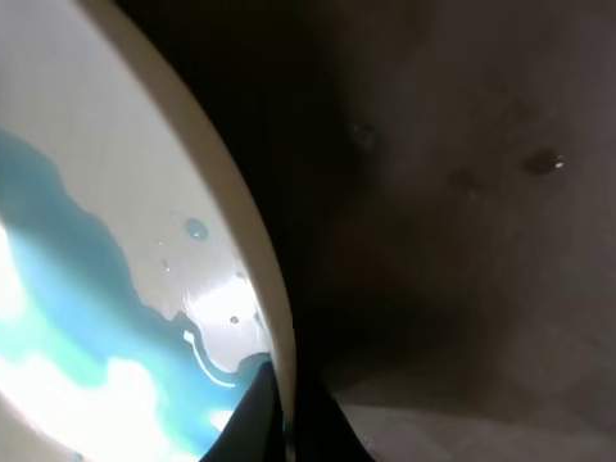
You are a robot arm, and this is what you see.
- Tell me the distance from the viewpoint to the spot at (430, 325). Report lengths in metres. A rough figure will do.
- 0.08 m
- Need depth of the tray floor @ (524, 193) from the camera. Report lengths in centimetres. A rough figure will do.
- 6 cm
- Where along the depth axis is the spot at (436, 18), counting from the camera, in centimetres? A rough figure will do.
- 6 cm
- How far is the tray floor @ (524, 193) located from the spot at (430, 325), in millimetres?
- 30 mm
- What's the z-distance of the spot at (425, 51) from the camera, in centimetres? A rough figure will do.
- 6 cm
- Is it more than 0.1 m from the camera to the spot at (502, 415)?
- No
